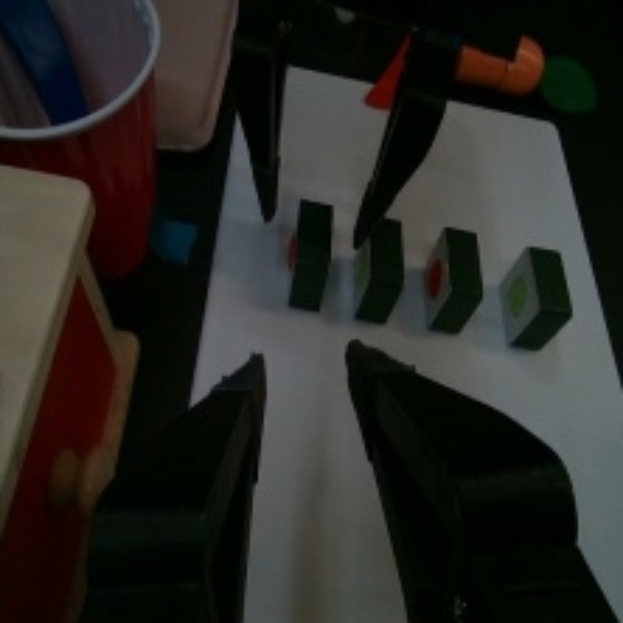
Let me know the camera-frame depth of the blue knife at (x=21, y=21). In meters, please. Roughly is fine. 0.19 meters
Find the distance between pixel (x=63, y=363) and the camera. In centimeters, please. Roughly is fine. 16 centimeters
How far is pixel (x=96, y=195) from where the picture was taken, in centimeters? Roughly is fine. 20 centimeters
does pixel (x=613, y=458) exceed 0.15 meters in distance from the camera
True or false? True
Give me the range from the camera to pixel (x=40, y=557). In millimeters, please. 156 millimeters
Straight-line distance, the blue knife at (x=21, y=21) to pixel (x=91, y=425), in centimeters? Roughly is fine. 15 centimeters
